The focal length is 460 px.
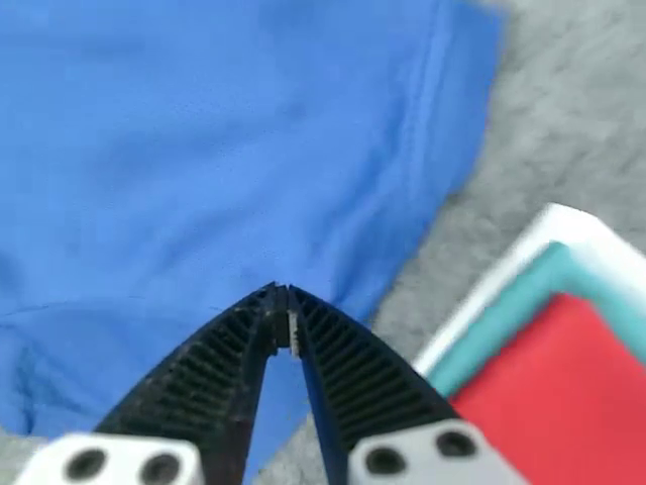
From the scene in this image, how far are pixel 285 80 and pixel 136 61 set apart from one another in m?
0.049

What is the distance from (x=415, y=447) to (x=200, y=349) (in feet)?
0.169

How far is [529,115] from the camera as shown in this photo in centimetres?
15.9

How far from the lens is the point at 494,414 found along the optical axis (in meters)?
0.153

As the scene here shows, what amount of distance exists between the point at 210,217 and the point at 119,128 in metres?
0.043

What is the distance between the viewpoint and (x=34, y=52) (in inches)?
5.89

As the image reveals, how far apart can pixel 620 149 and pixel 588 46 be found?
0.038 meters

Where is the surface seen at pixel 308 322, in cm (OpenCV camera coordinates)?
(-0.2, 2.2, 11.8)

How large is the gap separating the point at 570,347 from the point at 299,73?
0.125 m

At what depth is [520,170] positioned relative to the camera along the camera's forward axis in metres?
0.165

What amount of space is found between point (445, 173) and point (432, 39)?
45 millimetres

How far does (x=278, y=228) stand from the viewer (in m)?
0.169

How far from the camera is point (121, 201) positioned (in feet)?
0.542

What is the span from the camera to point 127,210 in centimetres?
16.6

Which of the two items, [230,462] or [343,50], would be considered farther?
[343,50]

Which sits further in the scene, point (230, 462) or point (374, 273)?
point (374, 273)

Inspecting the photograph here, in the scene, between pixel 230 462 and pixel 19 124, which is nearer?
pixel 230 462

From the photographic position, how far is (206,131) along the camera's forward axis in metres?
0.158

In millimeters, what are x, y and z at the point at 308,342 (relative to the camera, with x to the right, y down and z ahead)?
(-2, 25, 110)

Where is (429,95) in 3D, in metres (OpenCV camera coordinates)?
(0.038, -0.048, 0.156)

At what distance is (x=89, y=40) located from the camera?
0.149 m
